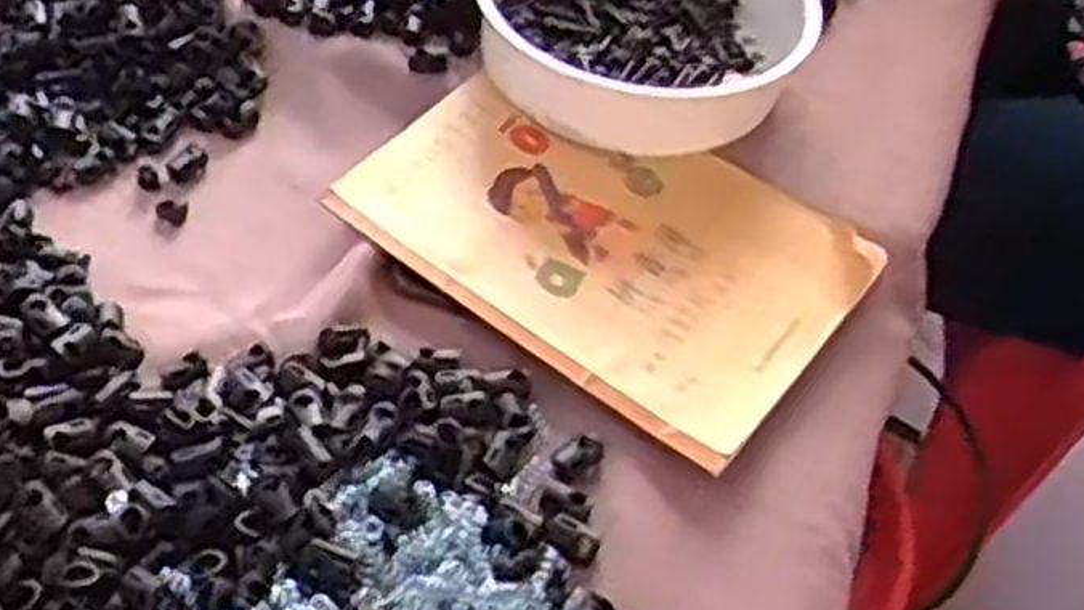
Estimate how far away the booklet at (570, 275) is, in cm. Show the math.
Opposite edges: (419, 116), (804, 370)
True span ≈ 20.5 cm
Apparent span = √((804 − 419)² + (370 − 116)²) = 461 px
Focal length ≈ 1150 px
Depth = focal length × true span / apparent span = 1150 × 20.5 / 461 = 51.1 cm
